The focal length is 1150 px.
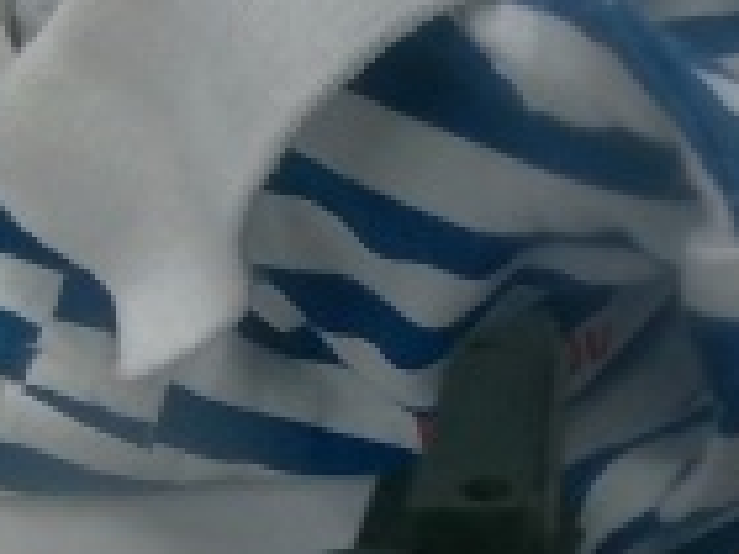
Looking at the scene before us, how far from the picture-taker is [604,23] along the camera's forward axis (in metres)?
0.091

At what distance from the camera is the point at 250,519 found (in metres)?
0.174

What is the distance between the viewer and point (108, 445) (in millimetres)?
178

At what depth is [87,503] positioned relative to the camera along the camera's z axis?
7.20 inches

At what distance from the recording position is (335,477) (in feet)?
0.559

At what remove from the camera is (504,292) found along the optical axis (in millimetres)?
118
